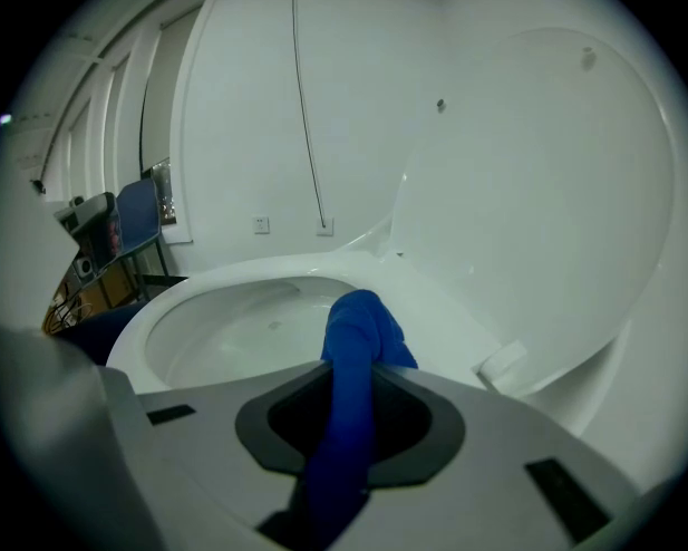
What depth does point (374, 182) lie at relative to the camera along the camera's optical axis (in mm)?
733

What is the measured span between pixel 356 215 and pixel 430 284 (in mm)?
680

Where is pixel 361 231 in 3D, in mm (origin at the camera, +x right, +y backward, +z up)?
(90, -837, 224)

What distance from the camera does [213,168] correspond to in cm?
70.1

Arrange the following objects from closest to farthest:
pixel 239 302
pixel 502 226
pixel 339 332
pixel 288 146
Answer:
pixel 339 332 < pixel 502 226 < pixel 239 302 < pixel 288 146

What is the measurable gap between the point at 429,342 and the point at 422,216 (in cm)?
21.9

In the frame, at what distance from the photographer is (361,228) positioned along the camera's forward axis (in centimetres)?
83.0

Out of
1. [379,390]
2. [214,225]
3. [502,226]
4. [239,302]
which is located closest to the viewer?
[379,390]

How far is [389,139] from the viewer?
641mm

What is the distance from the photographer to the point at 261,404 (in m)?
0.050

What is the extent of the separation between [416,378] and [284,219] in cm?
88.8

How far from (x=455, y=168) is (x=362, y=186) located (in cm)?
60.1

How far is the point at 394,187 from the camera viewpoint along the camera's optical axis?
738 millimetres

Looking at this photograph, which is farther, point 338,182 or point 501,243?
point 338,182

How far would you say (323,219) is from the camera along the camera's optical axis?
0.815 m

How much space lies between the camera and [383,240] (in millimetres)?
353

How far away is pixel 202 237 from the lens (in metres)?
0.860

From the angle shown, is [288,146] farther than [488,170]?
Yes

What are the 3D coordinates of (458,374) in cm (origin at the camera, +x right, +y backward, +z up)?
(8.5, -9.8, -7.3)

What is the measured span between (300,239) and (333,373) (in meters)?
0.840

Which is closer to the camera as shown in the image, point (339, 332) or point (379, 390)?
point (379, 390)

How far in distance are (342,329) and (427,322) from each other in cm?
9.5

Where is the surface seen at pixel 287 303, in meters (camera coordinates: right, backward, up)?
(-0.121, -0.347, -0.060)
